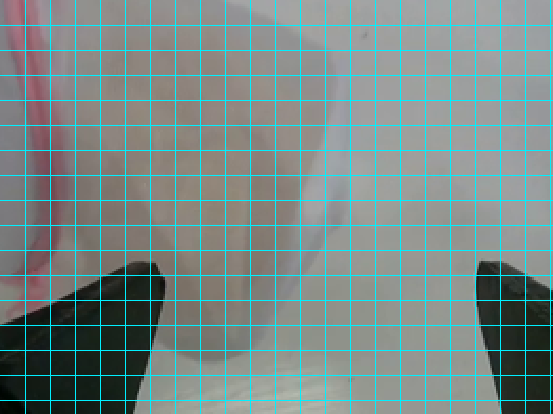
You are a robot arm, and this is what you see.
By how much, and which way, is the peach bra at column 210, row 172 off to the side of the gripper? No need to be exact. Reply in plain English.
To line the gripper up with the peach bra at column 210, row 172, it needs to move 71mm to the left.

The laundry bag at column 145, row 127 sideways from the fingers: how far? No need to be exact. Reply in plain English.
Centering the tool tip on the laundry bag at column 145, row 127 calls for a sideways translation of 103mm to the left.

